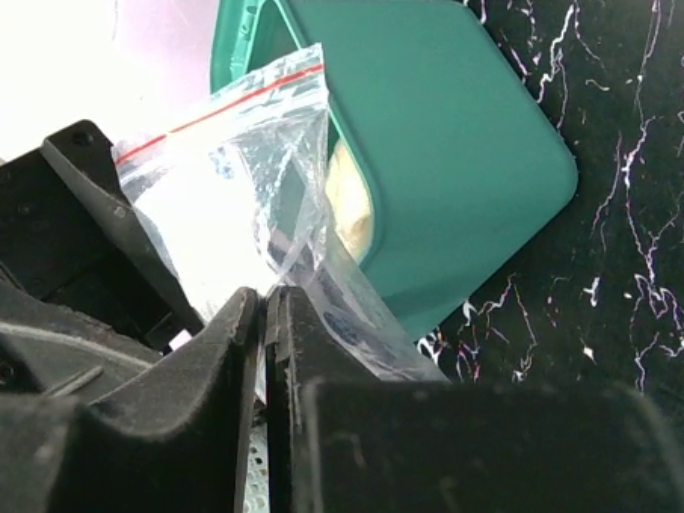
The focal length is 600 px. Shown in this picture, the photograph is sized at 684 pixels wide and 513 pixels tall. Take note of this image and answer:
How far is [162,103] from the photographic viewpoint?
2.234 feet

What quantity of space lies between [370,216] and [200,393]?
7.18 inches

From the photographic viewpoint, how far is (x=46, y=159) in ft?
0.713

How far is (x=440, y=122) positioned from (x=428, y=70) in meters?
0.037

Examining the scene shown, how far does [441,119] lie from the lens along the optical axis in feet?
0.953

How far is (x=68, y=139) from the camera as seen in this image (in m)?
0.216

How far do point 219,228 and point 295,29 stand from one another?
156 millimetres

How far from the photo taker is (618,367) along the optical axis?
1.005 feet

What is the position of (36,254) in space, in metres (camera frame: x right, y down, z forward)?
(-0.109, -0.001, 0.204)

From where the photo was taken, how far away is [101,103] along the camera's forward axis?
650 mm

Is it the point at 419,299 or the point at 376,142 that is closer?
the point at 376,142

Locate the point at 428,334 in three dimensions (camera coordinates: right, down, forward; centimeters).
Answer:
(6.4, 5.8, 45.4)

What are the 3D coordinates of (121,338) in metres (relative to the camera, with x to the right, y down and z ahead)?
(-0.063, 0.024, 0.166)

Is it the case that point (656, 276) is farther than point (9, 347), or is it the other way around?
point (656, 276)

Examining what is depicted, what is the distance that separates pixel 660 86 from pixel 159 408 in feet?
0.851

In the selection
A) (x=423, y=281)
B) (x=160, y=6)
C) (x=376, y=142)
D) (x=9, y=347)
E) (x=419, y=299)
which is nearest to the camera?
(x=9, y=347)

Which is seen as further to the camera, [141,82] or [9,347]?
[141,82]

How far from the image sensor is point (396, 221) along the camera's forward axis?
0.257m

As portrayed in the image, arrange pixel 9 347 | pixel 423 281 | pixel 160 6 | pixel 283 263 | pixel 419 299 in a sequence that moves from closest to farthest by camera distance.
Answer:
pixel 283 263, pixel 9 347, pixel 423 281, pixel 419 299, pixel 160 6

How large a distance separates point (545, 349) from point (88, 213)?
25.7 cm

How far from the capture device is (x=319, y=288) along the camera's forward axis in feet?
0.520

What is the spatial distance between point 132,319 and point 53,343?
0.158 feet

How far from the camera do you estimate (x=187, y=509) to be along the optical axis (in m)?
0.064
